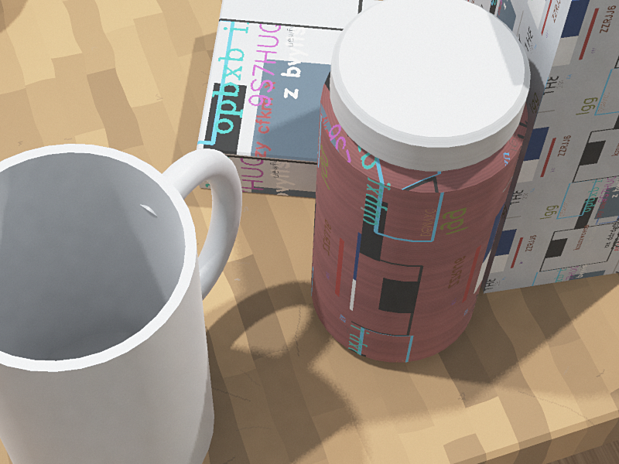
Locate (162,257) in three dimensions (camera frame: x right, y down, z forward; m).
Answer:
(-0.046, 0.008, 0.372)

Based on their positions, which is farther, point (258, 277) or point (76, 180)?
point (258, 277)

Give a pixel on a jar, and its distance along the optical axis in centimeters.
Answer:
[413, 172], 33.5 centimeters

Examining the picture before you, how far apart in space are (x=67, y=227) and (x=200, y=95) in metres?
0.140

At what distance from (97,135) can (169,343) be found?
18.3cm

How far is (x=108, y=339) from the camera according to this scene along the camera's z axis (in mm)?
430

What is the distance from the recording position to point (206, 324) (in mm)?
439

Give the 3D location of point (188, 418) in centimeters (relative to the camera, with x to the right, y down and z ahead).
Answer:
(-3.7, 5.8, 37.1)

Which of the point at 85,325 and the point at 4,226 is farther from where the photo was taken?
the point at 85,325

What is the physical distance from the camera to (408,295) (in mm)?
385

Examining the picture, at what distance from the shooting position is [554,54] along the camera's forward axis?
335 mm

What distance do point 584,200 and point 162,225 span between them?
146mm

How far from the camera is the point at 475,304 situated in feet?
1.465

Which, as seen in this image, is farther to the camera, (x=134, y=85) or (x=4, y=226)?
(x=134, y=85)

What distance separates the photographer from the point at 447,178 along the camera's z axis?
1.099ft

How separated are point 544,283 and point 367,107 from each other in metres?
0.154

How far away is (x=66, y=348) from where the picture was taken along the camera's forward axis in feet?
1.404

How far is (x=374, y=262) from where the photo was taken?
0.373m
